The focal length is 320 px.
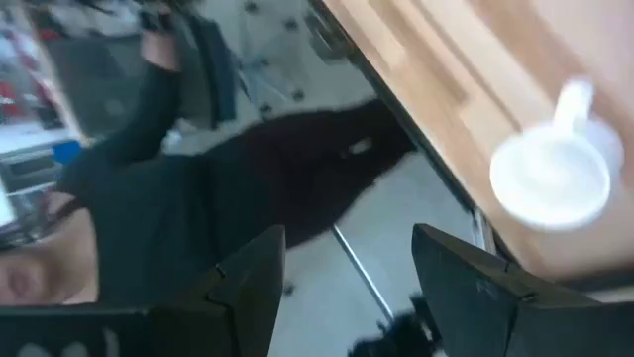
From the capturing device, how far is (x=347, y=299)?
213.4 cm

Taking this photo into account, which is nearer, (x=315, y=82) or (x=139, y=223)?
(x=139, y=223)

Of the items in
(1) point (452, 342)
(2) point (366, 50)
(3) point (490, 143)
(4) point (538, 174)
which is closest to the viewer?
(1) point (452, 342)

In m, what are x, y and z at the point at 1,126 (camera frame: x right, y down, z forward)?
(-2.272, -0.380, 2.288)

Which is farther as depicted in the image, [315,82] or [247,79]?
[247,79]

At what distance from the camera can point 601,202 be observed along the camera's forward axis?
0.29 metres

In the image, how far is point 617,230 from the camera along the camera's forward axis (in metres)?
0.32

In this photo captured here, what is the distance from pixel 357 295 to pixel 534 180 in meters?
1.86

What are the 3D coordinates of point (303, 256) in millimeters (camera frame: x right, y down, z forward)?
(-104, 564, 2361)

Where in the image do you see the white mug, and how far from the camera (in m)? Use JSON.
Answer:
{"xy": [550, 173], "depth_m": 0.328}

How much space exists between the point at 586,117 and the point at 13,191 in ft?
10.10

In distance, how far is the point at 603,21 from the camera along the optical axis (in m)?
0.28

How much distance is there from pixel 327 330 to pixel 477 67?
2412 mm

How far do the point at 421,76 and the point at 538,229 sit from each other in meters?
0.23

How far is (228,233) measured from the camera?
54.2cm

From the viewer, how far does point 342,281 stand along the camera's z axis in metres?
2.11

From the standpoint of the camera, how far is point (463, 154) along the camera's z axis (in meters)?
0.41

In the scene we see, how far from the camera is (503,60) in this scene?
1.121 feet
